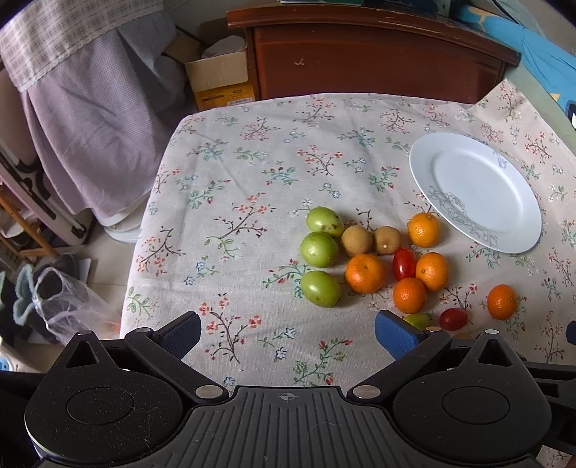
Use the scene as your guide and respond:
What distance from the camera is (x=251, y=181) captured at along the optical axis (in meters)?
0.297

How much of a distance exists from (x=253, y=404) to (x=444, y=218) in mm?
277

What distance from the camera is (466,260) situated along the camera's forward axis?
0.230 m

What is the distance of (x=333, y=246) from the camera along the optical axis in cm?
22.0

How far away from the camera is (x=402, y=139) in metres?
0.330

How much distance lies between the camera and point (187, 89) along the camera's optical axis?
47.7 cm

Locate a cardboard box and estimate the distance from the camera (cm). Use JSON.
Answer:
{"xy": [219, 79], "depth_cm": 45.0}

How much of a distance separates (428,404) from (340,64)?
0.428m

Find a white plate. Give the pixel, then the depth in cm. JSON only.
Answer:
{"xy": [475, 187], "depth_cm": 27.6}

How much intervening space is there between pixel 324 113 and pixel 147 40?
37.2 cm

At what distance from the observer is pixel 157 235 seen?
0.257 metres

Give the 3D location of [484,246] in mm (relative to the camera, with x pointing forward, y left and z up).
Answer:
(231, -208, 2)

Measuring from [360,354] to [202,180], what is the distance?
0.826ft

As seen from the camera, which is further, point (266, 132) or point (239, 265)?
point (266, 132)

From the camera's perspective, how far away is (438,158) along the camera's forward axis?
11.84 inches

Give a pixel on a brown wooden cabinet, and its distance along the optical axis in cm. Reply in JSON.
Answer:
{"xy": [363, 54], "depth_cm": 31.6}

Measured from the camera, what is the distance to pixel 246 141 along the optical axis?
1.111 ft

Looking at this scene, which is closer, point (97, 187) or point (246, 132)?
point (246, 132)

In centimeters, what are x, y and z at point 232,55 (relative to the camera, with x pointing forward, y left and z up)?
(41.4, 10.9, 37.5)

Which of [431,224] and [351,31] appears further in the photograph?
[351,31]
